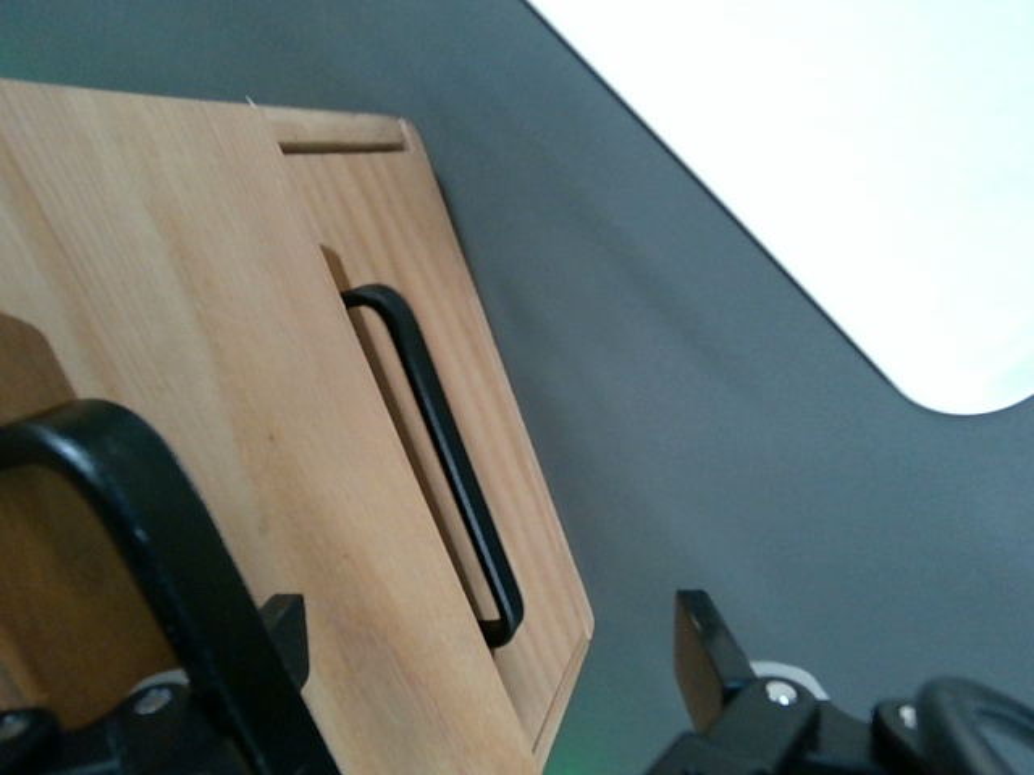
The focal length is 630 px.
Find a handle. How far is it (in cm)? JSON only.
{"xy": [382, 299], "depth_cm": 23.7}
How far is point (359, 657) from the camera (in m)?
0.18
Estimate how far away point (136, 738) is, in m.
0.09
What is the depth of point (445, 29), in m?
0.32
